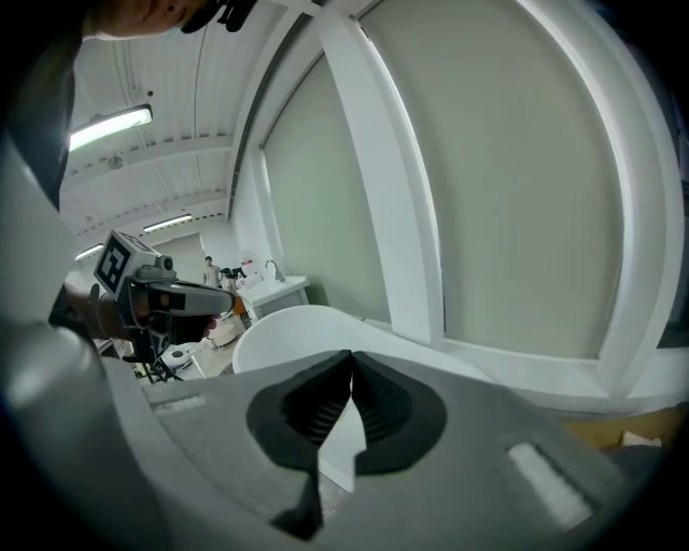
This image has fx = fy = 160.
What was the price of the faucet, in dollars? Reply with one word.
Unknown
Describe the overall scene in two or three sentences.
A wide fisheye view shows a bright, white-framed room with large pale grey-green panels along one wall and strip lights on the ceiling. A smooth white tub sits in front of the camera's gripper, with a counter and faucet beyond it. Another gripper device with a black-and-white marker is on the left, and a person stands in the background.
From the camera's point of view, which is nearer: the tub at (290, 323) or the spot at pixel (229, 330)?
the tub at (290, 323)
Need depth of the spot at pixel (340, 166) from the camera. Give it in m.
0.953 metres
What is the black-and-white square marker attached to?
A hand-held gripper device
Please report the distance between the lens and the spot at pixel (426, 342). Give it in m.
0.686 metres
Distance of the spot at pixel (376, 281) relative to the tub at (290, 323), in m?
0.680 metres
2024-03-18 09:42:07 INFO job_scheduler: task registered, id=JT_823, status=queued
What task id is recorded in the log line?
The task id recorded is JT_823.
